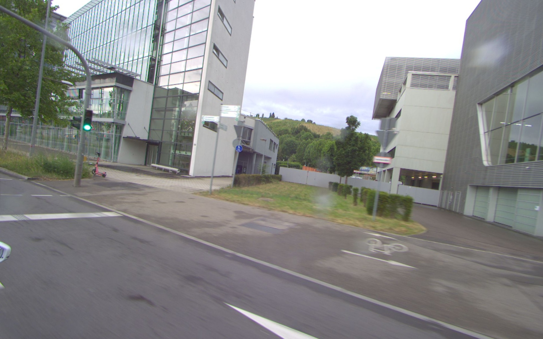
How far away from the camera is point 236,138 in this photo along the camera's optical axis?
37587 mm

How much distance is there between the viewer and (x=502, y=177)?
22618mm

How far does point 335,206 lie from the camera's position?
1486 centimetres

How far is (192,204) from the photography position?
9.87 m

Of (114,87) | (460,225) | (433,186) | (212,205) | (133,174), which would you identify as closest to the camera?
(212,205)

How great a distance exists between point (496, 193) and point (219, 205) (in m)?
25.3

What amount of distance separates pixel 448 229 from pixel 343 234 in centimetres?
799

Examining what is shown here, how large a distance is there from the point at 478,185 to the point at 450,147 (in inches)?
344

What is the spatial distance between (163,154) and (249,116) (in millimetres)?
15217

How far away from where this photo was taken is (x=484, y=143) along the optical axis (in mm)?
26780

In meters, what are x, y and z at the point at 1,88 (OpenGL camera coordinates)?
(-15.05, 4.75, -15.47)

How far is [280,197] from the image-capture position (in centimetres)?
1538

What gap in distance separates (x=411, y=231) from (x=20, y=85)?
22.3 meters

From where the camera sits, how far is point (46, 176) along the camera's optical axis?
1213cm

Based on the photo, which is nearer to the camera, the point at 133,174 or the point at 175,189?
the point at 175,189

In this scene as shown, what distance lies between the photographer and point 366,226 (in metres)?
8.97

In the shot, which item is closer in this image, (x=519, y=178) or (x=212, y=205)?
(x=212, y=205)

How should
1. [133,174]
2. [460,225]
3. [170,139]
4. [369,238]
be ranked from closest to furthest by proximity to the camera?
[369,238], [460,225], [133,174], [170,139]

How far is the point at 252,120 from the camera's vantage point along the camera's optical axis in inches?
1738

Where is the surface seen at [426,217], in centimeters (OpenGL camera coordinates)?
(998, -253, -1819)

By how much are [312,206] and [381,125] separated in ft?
15.5

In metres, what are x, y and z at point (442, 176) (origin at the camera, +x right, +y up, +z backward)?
(22.38, 0.01, -36.84)
